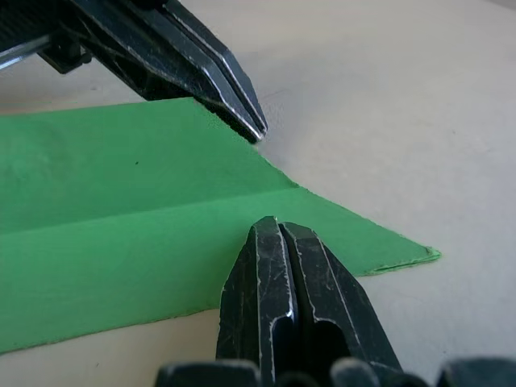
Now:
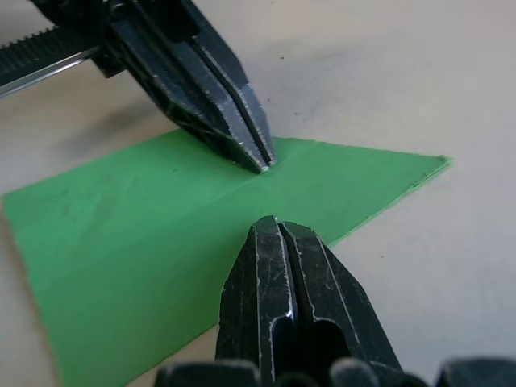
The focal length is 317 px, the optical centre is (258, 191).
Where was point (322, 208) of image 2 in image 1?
hidden
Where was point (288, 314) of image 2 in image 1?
on the gripper
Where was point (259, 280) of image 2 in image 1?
on the gripper
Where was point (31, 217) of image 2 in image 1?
out of view
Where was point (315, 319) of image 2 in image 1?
on the gripper
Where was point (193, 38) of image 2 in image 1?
moved
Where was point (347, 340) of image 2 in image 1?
on the gripper
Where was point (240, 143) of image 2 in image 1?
moved
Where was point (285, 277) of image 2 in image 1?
on the gripper
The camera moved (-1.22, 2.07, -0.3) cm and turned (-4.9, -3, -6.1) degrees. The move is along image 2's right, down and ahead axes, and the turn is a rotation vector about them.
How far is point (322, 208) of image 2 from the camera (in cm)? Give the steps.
Match in image 1: hidden, so can't triangulate
Depth by eye ~ 10.8 cm
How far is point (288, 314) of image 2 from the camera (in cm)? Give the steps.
Match in image 1: it moves with the camera, so can't triangulate
Depth by eye ~ 5.9 cm
